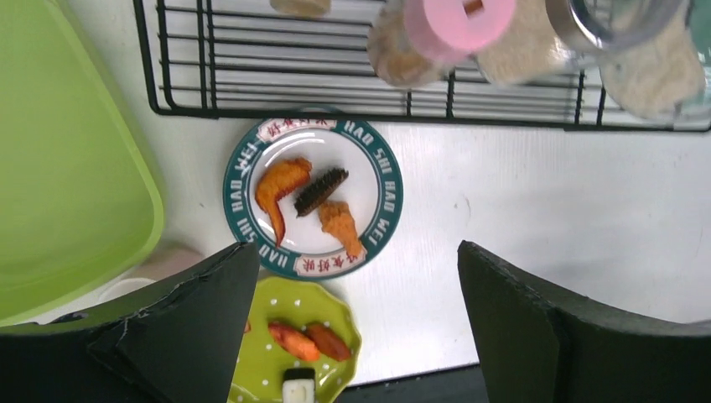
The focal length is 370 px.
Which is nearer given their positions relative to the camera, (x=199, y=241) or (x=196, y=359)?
(x=196, y=359)

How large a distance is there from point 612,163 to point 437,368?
0.364 meters

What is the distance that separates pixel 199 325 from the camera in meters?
0.097

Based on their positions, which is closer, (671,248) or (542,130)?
(542,130)

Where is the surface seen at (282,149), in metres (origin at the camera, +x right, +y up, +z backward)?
(-0.086, 0.061, -0.405)

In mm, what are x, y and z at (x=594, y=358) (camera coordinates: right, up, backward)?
(40, -26, -62)

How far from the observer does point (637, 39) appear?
18.7 cm

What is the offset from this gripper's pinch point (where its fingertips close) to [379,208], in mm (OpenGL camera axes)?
(24, 14, -284)

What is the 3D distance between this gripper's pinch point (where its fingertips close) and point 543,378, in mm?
84

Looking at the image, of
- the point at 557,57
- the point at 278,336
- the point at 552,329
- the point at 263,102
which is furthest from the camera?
the point at 278,336

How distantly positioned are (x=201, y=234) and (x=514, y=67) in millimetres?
364

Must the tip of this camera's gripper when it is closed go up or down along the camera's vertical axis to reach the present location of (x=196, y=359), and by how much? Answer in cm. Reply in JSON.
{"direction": "down", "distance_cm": 2.2}

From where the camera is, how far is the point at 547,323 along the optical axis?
7.7cm

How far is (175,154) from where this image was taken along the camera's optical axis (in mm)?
401

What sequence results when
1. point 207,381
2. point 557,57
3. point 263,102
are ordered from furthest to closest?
1. point 263,102
2. point 557,57
3. point 207,381

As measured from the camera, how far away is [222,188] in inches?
15.51

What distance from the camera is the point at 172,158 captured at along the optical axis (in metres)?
0.401

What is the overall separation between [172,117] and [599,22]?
386 mm

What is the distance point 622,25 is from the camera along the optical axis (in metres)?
0.187

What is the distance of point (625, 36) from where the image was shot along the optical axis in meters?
0.187

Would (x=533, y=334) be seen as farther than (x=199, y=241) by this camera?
No

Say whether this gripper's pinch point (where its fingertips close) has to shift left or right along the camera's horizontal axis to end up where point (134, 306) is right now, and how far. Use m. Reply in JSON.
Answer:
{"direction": "left", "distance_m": 0.049}

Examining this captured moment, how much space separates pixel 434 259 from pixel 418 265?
0.072 feet

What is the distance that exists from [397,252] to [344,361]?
0.159 metres

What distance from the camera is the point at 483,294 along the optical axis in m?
0.119

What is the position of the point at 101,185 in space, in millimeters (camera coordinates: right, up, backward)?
(-286, 22, -397)

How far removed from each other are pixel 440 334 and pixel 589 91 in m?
0.366
